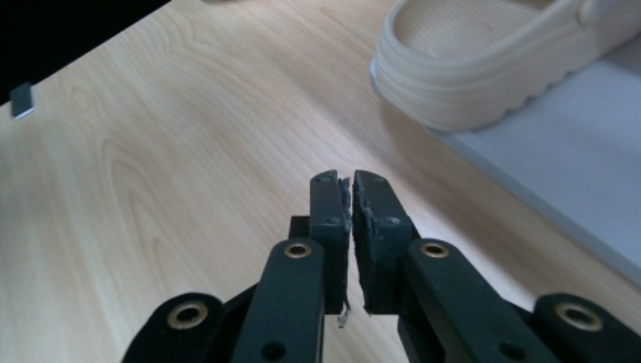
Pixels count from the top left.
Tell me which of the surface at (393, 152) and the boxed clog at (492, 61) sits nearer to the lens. The boxed clog at (492, 61), it seems.
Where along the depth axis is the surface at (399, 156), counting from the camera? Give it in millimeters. 209 mm, roughly.
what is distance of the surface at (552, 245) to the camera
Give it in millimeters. I'd say 165 mm.
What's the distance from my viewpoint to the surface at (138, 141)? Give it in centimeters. Roughly 26.5 cm.
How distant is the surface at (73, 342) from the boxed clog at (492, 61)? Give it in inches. Around 10.8 in.
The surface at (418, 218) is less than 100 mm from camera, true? No
